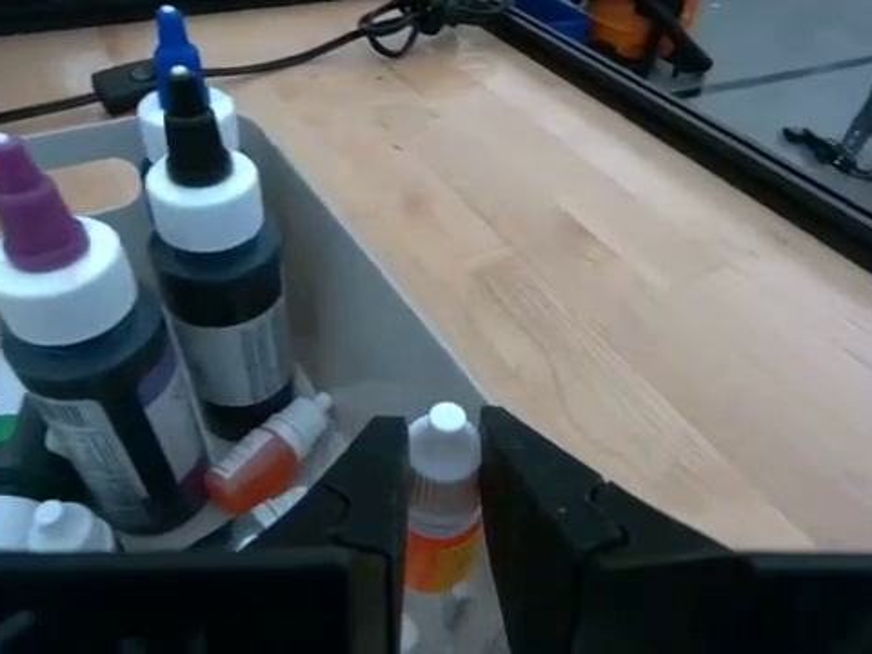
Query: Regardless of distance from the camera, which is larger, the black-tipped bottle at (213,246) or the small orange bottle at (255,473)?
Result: the black-tipped bottle
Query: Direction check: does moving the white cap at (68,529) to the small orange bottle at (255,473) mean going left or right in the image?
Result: right
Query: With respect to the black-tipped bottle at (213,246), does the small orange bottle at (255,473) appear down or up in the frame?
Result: down
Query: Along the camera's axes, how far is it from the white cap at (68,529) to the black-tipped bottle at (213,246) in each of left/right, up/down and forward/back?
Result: right: 3.2 cm / up: 6.7 cm / forward: 0.8 cm
